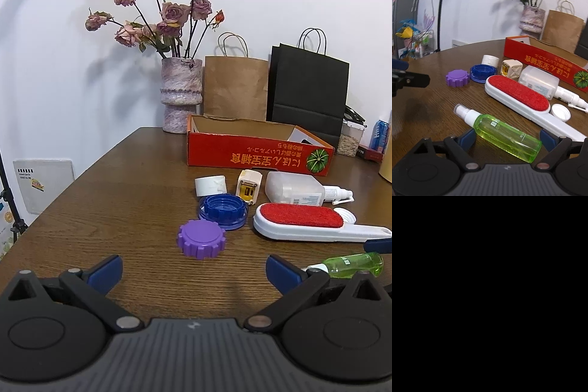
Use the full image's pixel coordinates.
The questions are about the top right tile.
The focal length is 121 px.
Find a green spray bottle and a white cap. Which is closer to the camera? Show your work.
Green spray bottle: pixel (506, 133), depth ≈ 13.9 cm
White cap: pixel (560, 112), depth ≈ 20.9 cm
Depths: 13.9 < 20.9
Closer to the camera: green spray bottle
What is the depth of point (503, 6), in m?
0.654
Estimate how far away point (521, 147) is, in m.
0.130
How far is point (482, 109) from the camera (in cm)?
20.1
